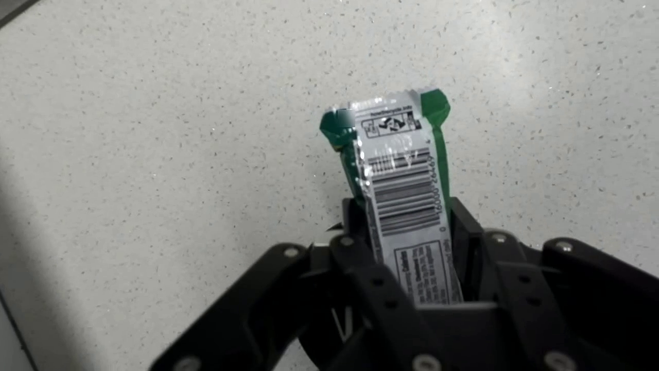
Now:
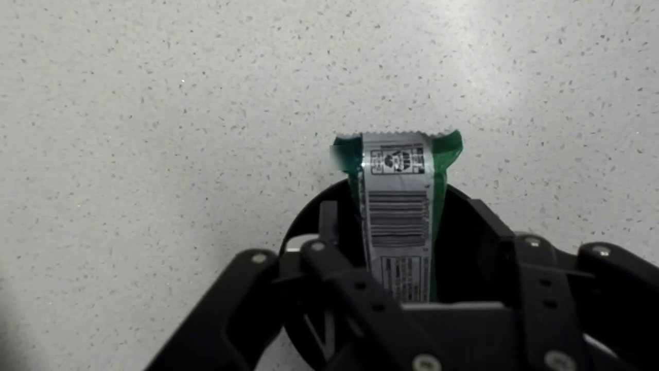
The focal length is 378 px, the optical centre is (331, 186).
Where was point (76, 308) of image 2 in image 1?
[130, 314]
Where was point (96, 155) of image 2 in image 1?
[143, 189]
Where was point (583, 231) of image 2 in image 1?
hidden
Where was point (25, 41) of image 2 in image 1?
[85, 96]
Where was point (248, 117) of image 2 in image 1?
[267, 158]
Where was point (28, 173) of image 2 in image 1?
[89, 203]
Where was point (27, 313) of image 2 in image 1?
[90, 318]
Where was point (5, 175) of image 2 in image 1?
[71, 205]
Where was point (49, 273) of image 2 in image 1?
[107, 286]
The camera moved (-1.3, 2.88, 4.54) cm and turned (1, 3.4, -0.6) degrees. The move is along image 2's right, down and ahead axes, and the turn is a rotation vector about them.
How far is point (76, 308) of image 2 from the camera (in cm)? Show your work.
Same point in image 1: (130, 314)
Lens distortion: small
With the camera's turn undone = (130, 314) rotated by (-1, -3.4, 0.6) degrees = (97, 324)
Shift in x = 97 - 76 = 21 px
Pixels from centre = 97 - 331 = -234 px
Depth = (focal length * move right - pixels from centre * move ahead) / shift = (378 * (-1.3) - (-234) * 4.54) / 21 = (-491.4 - (-1062.36)) / 21 = 570.96 / 21 = 27.2 cm
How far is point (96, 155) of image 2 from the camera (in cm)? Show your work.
Same point in image 1: (143, 189)
Lens distortion: small
With the camera's turn undone = (143, 189) rotated by (-1, -3.4, 0.6) degrees = (114, 194)
Shift in y = 194 - 155 = 39 px
Pixels from centre = 194 - 186 = 8 px
Depth = (focal length * move down - pixels from centre * move ahead) / shift = (378 * 2.88 - 8 * 4.54) / 39 = (1088.64 - 36.32) / 39 = 1052.32 / 39 = 27.0 cm
